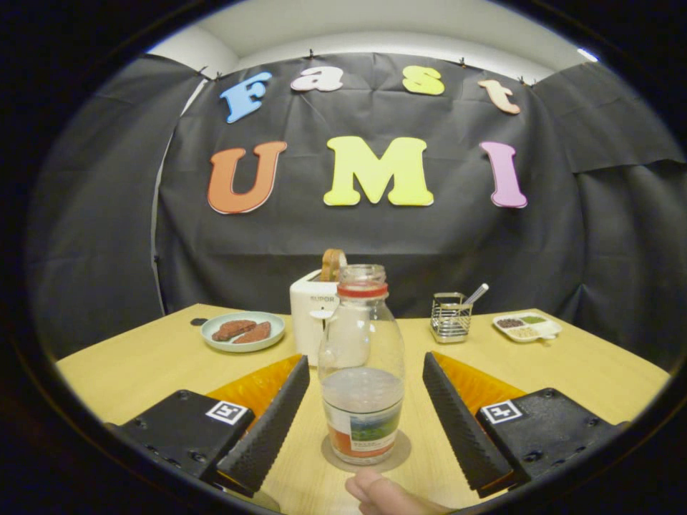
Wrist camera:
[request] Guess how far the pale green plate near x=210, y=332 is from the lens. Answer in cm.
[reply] 43.8 cm
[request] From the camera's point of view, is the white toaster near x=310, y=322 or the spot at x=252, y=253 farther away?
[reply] The spot at x=252, y=253
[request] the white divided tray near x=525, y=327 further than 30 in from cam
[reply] No
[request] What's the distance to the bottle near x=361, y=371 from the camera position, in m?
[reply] 0.122 m
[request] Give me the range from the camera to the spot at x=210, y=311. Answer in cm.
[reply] 61.1 cm
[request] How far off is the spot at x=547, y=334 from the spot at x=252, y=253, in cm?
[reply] 83.9 cm
